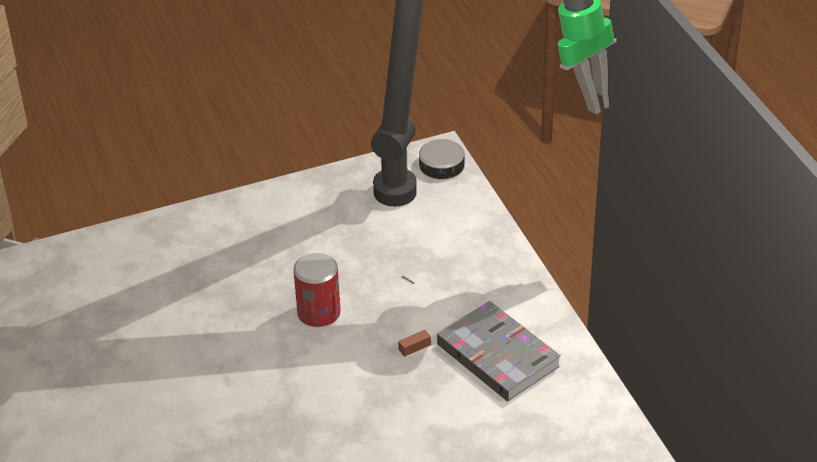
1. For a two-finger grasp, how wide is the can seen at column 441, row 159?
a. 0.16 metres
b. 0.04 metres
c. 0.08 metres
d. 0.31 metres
c
